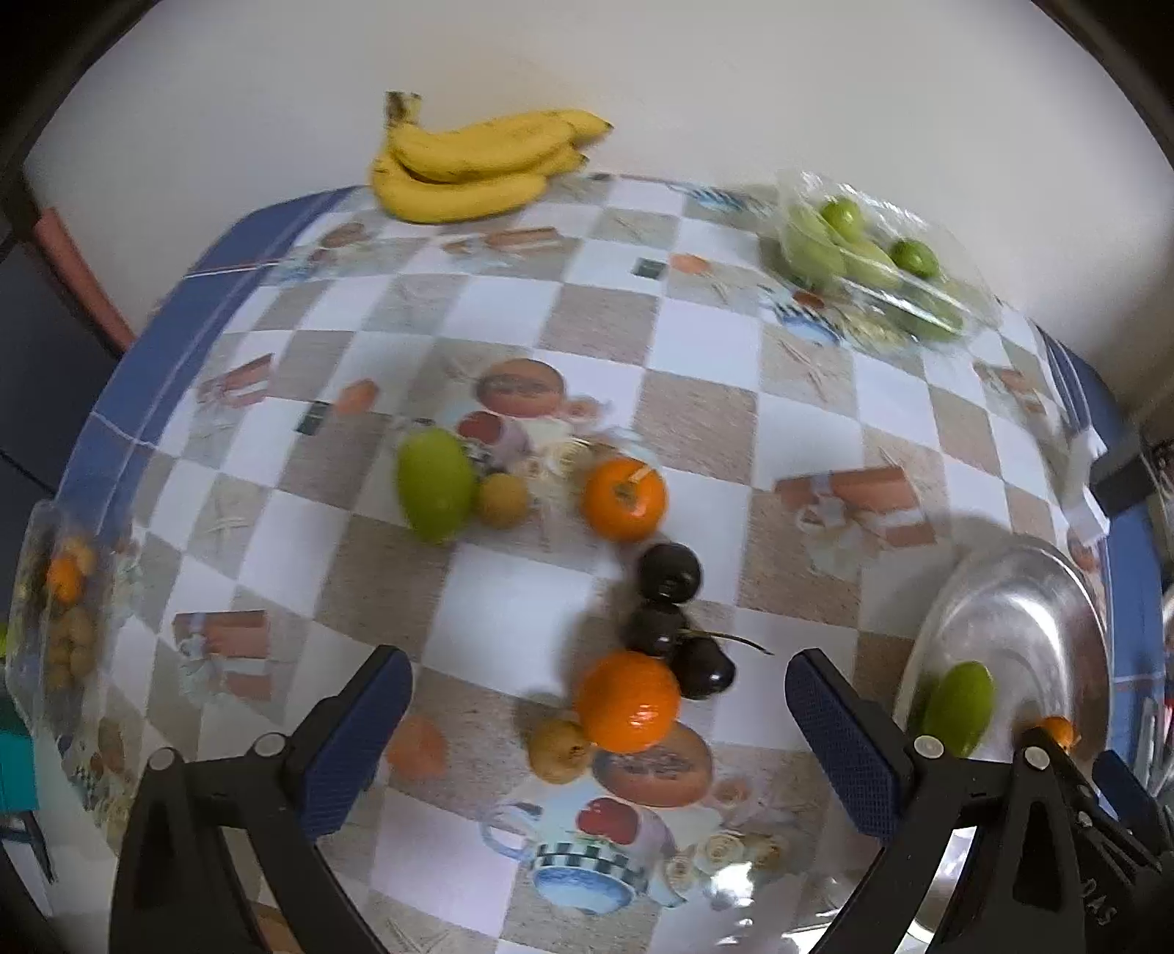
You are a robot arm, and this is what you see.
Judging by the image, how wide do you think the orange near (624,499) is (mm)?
36
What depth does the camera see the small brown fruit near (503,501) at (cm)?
20
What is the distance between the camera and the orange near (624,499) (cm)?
18
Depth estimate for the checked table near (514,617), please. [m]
0.19
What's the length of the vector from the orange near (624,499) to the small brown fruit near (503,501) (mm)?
54
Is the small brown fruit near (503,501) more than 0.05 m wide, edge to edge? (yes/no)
no
